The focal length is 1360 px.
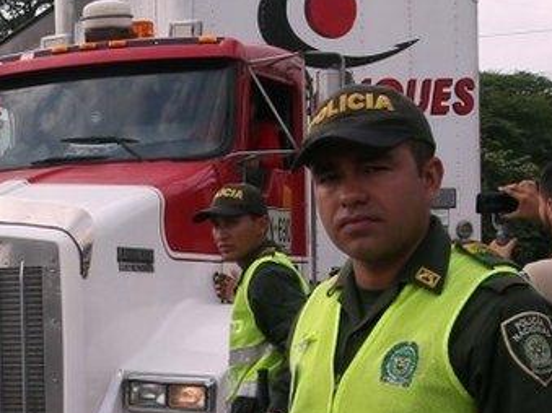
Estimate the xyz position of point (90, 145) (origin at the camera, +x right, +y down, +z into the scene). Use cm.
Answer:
(-104, -34, 758)

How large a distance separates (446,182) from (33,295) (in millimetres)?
4218

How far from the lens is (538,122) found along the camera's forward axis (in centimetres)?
5140

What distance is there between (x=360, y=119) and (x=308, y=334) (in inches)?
17.1

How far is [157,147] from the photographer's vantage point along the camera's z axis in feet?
24.5

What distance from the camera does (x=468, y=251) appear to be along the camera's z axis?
8.32 ft

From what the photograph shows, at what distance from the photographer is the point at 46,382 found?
6.22 m

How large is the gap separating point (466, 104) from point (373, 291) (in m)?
7.66

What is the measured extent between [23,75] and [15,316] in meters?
2.10

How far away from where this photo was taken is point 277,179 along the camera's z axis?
25.1ft

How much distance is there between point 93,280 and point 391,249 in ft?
13.2

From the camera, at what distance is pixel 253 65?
299 inches

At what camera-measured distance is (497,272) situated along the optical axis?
2.45 m

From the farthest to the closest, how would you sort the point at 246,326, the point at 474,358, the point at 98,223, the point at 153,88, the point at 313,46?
1. the point at 313,46
2. the point at 153,88
3. the point at 98,223
4. the point at 246,326
5. the point at 474,358

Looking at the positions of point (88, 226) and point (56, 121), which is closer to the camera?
point (88, 226)

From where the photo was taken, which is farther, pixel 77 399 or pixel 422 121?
pixel 77 399

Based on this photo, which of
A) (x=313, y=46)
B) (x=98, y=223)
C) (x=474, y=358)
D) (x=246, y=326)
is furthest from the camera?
(x=313, y=46)

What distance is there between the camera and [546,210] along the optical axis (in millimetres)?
4493

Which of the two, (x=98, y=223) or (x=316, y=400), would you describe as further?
(x=98, y=223)

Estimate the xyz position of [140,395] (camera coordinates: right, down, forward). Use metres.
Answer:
(-0.62, 0.88, 6.25)

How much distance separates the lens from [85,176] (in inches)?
287

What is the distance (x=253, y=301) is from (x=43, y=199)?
1770 mm

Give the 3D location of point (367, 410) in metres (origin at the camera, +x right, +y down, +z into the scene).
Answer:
(0.16, 0.36, 2.37)
